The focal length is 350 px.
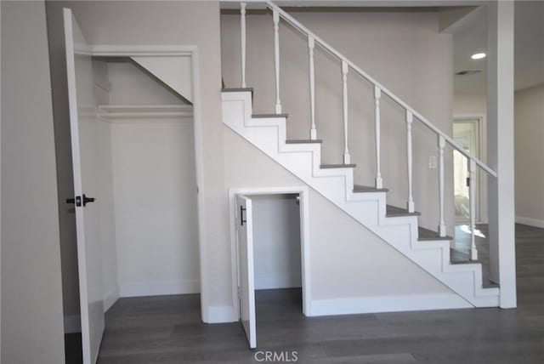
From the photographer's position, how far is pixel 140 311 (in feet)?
9.37

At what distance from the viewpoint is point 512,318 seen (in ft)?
8.43

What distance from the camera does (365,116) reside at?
3.33m

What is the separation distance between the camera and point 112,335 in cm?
246

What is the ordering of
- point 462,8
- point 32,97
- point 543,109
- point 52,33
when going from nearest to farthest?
point 32,97 → point 52,33 → point 462,8 → point 543,109

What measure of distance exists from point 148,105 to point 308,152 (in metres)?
1.52

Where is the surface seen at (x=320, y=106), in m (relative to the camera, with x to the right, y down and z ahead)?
(0.45, -0.71, 3.28)

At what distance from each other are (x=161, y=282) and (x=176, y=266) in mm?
204

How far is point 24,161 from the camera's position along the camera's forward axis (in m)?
1.76

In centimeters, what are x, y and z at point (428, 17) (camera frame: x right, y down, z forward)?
(149, -157, 330)

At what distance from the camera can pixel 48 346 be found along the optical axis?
1826mm

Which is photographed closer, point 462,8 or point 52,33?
point 52,33

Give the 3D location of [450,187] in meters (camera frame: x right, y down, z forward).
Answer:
(1.75, 0.05, 3.41)

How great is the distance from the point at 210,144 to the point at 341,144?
1343 millimetres

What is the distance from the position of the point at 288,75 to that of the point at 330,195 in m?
1.28

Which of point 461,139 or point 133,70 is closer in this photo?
point 133,70

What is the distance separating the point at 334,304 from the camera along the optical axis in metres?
2.71

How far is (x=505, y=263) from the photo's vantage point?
2.73m

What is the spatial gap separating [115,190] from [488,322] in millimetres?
3206

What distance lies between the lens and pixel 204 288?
2623 millimetres

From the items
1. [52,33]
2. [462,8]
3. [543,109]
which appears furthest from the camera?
[543,109]

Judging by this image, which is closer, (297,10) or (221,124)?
(221,124)

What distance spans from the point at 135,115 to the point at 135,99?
0.64 feet
